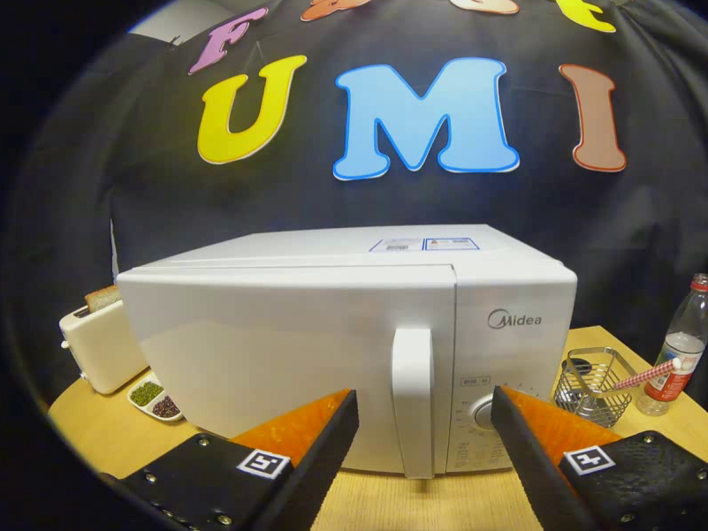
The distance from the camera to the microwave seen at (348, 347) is 157 millimetres.
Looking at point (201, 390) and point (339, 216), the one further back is point (339, 216).
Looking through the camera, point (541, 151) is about 406 millimetres away.
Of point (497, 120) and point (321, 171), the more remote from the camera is point (321, 171).
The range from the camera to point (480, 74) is 400 millimetres.
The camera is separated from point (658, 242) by 313 millimetres.
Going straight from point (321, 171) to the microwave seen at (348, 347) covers 470 millimetres.
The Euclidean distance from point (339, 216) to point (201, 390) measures 425 millimetres.
